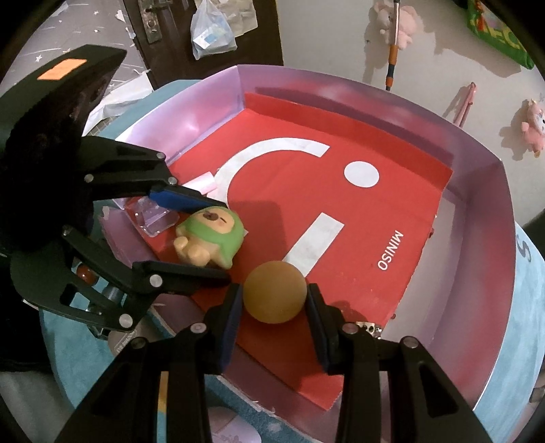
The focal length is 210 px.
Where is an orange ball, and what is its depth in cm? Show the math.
Location: (274, 291)
Edge pixels: (275, 260), (275, 324)
Size in the image = 324 - 260 = 64 px
True size ≈ 3.8 cm
Depth = focal length * true size / size in the image = 210 * 3.8 / 64 = 12.5 cm
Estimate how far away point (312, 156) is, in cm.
18.8
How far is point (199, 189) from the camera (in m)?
0.170
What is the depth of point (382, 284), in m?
0.125
